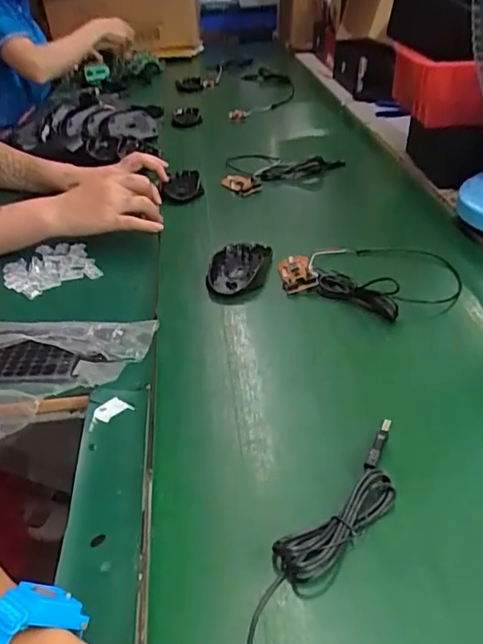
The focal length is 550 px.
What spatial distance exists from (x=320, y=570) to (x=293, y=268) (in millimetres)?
380

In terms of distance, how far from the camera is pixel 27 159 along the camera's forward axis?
0.889 m

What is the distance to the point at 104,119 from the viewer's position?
1055 mm

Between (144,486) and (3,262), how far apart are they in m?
0.404

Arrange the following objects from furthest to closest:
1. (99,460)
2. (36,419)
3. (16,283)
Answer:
(16,283) → (36,419) → (99,460)

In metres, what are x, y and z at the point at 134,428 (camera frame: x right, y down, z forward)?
(-0.088, 0.088, 0.450)

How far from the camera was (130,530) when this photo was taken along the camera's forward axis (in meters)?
0.368

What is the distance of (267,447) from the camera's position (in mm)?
435

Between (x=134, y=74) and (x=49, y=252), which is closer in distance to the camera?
(x=49, y=252)

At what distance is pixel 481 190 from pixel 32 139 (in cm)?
83.3

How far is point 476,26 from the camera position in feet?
2.266

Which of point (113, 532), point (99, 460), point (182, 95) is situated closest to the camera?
point (113, 532)

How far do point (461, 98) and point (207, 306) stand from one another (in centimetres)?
48.4

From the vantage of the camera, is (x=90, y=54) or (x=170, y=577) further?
(x=90, y=54)

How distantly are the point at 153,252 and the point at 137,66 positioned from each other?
1.132 metres

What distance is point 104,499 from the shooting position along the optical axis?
1.287 ft

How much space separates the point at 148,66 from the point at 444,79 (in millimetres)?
1053

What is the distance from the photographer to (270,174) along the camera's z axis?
3.105ft

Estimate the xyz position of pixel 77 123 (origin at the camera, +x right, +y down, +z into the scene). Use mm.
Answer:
(-313, -379, 1067)

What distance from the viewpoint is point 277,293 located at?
0.631m

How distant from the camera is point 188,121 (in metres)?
1.232

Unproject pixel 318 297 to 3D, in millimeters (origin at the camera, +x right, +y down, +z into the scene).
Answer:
(85, -27, 615)

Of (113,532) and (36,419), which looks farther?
(36,419)
